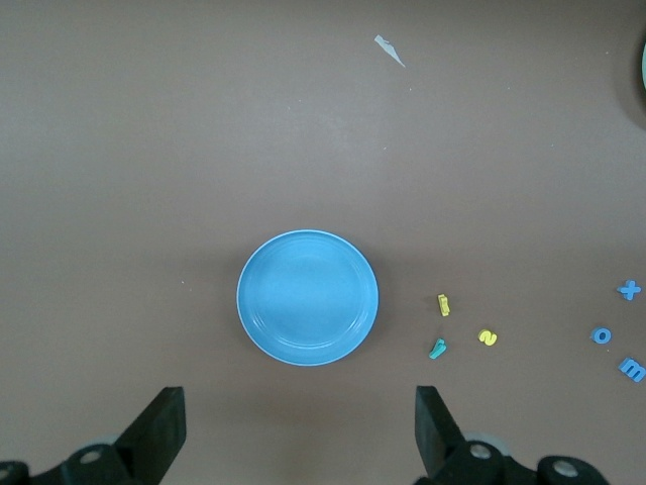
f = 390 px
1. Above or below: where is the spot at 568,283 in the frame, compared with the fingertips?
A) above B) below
A) above
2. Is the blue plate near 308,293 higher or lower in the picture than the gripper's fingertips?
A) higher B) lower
A) higher
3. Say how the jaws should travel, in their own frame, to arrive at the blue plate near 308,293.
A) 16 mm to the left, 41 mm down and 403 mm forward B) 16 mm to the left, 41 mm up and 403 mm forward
A) 16 mm to the left, 41 mm down and 403 mm forward
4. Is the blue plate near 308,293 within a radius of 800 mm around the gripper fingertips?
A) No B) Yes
B) Yes
